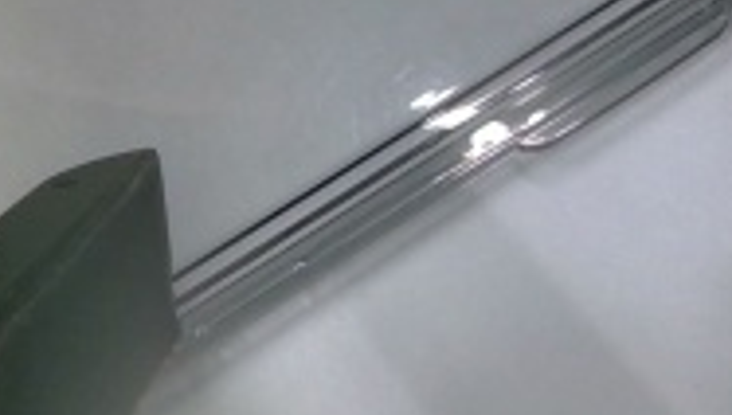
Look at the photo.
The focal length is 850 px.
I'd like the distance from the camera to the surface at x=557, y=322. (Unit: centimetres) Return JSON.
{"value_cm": 12.4}
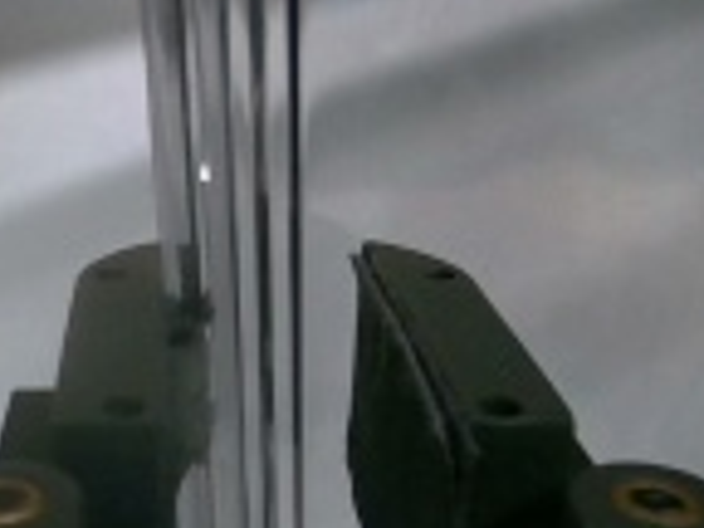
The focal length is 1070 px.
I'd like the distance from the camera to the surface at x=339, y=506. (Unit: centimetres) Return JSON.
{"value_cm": 16.7}
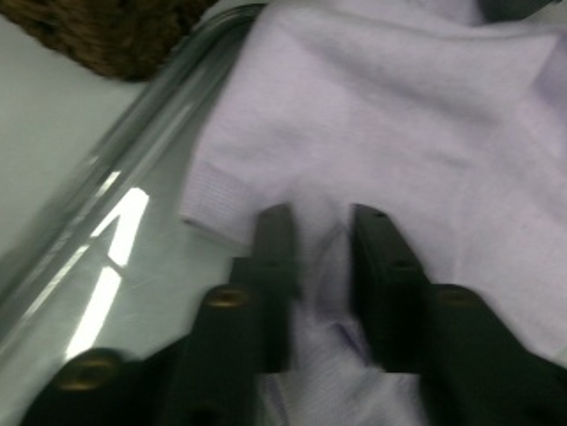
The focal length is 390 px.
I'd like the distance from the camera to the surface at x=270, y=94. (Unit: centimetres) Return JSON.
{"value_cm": 9.6}
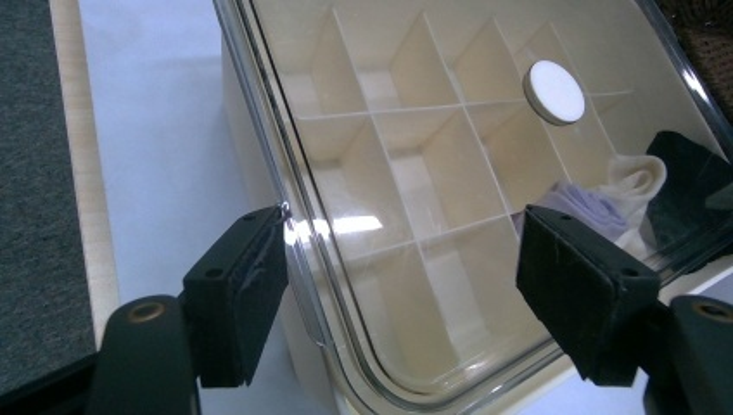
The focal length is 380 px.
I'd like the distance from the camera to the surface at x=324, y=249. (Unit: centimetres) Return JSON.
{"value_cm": 9.8}
